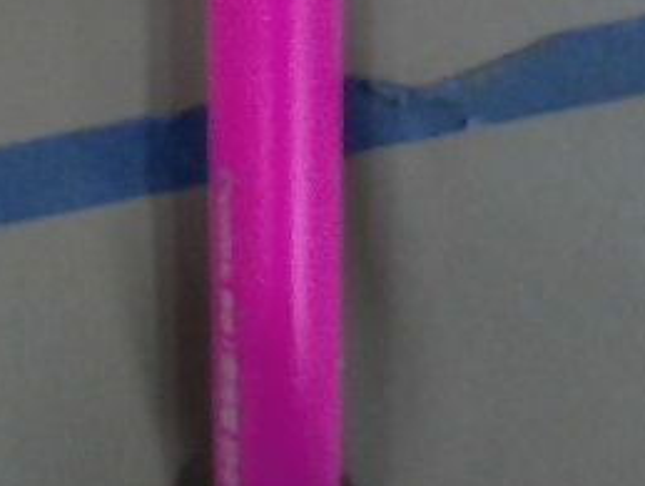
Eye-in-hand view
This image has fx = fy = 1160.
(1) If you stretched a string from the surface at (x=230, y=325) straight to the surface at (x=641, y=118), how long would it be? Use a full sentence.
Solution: distance from the surface at (x=230, y=325) to the surface at (x=641, y=118) is roughly 6.1 cm
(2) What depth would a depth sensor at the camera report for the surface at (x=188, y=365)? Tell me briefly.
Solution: The surface at (x=188, y=365) sits 15.3 cm from the camera.
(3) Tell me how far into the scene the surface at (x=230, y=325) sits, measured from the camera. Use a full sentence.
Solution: From the look of it, the surface at (x=230, y=325) is 13.7 cm from the camera.
